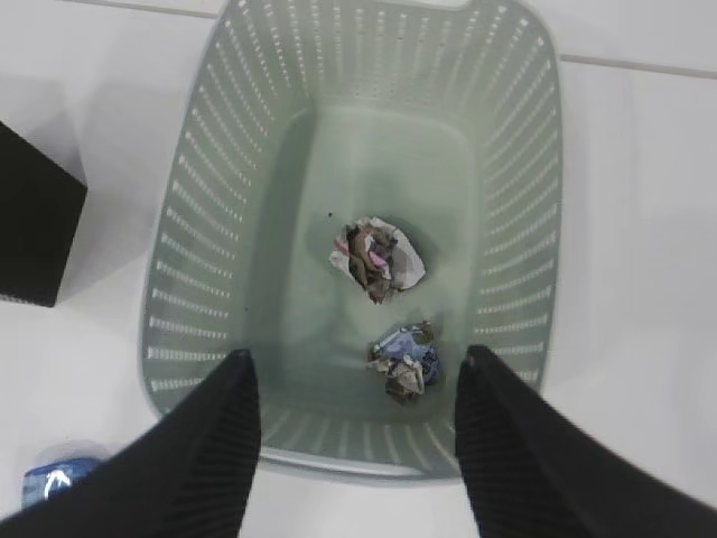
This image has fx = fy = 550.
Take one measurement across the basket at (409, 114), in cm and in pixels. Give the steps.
Actual span ≈ 15.7 cm
Opposite edges: (161, 214), (557, 250)
Apparent span = √((557 − 161)² + (250 − 214)²) = 398 px
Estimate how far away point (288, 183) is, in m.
0.313
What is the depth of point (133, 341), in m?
0.294
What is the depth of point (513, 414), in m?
0.088
